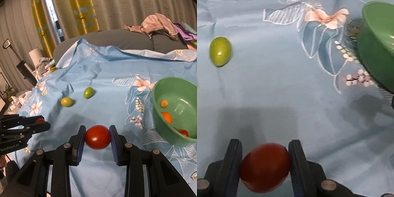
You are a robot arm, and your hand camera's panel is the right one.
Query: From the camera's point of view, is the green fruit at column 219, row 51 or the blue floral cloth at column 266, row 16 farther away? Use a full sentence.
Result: From the camera's viewpoint, the farther of the blue floral cloth at column 266, row 16 and the green fruit at column 219, row 51 is the blue floral cloth.
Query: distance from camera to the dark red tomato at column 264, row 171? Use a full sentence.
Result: The camera sees the dark red tomato at column 264, row 171 at a depth of 99 mm.
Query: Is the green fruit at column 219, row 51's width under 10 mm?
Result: No.
